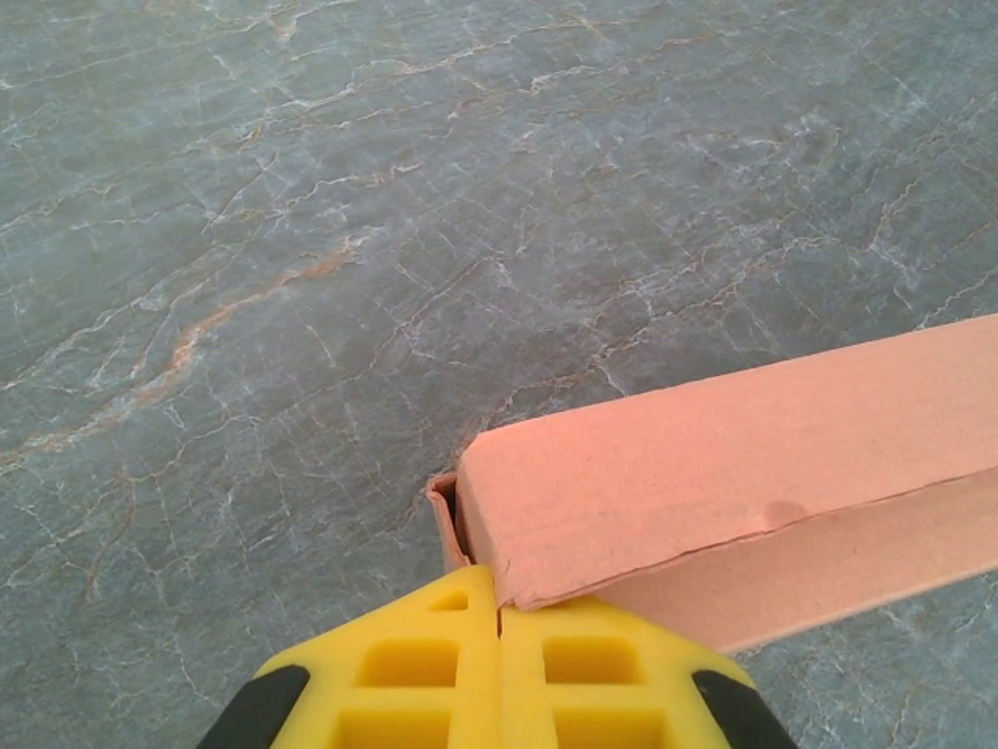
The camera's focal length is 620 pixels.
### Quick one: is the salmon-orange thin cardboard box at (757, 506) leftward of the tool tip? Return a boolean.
false

